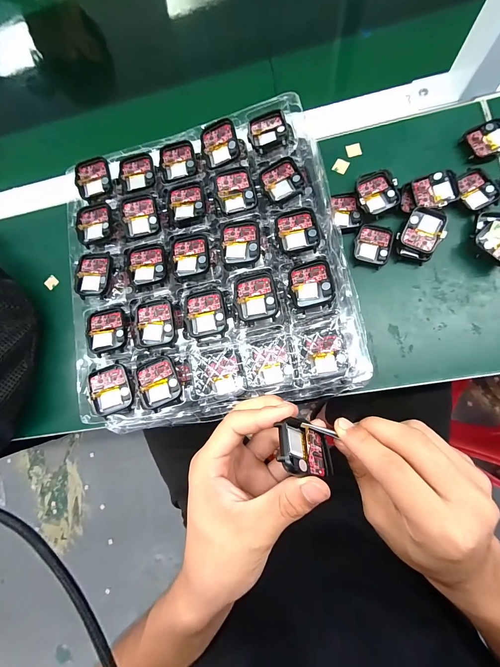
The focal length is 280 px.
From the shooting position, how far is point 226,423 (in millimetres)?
199

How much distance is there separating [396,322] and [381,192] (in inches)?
5.55

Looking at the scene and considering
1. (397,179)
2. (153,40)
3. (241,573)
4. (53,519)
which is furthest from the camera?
(53,519)

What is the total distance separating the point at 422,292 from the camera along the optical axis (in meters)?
0.299

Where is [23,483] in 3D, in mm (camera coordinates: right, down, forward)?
(-869, 574, 1071)

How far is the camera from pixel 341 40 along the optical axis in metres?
0.640

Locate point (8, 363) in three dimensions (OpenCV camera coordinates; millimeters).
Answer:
(-272, 33, 315)

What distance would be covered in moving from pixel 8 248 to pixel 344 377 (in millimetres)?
459

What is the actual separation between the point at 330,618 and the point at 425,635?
8.2cm

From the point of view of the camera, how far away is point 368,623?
252 millimetres

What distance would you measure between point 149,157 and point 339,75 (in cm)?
69.5

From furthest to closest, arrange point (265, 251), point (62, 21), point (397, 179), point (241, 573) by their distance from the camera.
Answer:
point (62, 21) → point (397, 179) → point (265, 251) → point (241, 573)

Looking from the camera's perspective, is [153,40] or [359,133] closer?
[359,133]

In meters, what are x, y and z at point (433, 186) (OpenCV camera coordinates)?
(0.192, -0.154, 0.292)

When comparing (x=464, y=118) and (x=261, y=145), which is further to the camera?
(x=464, y=118)

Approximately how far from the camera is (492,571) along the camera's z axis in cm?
19.8

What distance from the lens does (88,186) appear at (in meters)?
0.305

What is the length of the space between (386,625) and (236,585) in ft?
0.617

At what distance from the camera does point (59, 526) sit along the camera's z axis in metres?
1.023

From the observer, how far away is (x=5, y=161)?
18.13 inches

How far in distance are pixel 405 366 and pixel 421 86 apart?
0.320 m

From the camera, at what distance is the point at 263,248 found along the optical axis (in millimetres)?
272

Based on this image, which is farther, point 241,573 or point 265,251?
point 265,251
